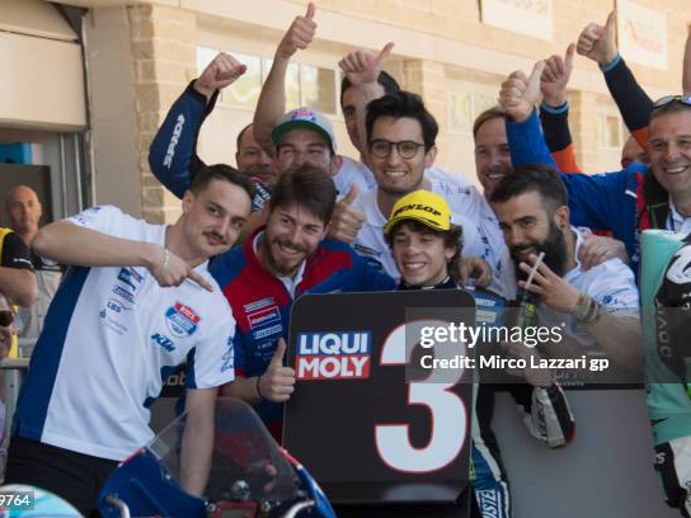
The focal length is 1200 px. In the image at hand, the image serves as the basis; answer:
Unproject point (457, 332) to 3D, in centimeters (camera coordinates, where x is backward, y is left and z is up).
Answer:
(-409, -38, -25)

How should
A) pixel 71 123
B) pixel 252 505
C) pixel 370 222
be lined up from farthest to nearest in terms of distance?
1. pixel 71 123
2. pixel 370 222
3. pixel 252 505

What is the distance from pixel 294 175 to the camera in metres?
4.42

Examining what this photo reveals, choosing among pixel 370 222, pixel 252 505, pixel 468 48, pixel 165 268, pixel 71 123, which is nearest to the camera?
pixel 252 505

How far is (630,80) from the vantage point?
5.17m

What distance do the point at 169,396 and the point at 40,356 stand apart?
2.14 ft

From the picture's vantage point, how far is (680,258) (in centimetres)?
370

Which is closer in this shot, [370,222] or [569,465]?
[569,465]

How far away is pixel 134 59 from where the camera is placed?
10.4m

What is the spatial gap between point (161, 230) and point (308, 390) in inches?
29.8

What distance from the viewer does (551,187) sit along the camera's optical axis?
14.4ft

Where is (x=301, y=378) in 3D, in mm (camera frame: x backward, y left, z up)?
(-4155, 152, -415)

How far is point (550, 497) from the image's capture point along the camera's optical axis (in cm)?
419

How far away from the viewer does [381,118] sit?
488cm

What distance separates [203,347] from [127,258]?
0.44 meters

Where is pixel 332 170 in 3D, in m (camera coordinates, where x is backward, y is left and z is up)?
(-5.26, 0.06, 0.39)

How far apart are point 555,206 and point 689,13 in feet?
56.4

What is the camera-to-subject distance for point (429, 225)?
423 cm

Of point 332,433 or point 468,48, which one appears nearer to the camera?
point 332,433

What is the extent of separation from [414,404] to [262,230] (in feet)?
3.17

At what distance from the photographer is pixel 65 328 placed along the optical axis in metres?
4.04

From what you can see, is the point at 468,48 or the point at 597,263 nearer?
the point at 597,263

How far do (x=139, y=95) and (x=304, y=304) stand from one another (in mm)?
6649
